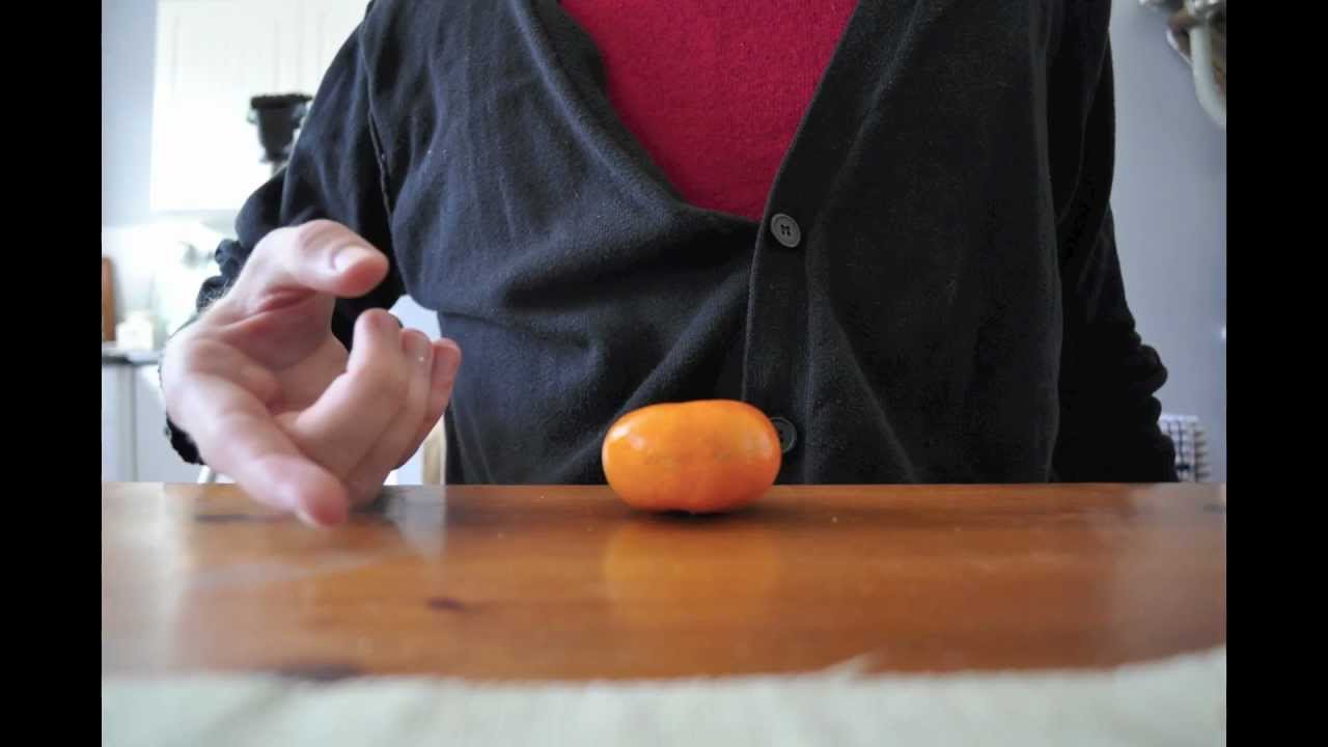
* **depth at the orange clementine:** 392 millimeters
* **max dimension of the orange clementine:** 60 millimeters
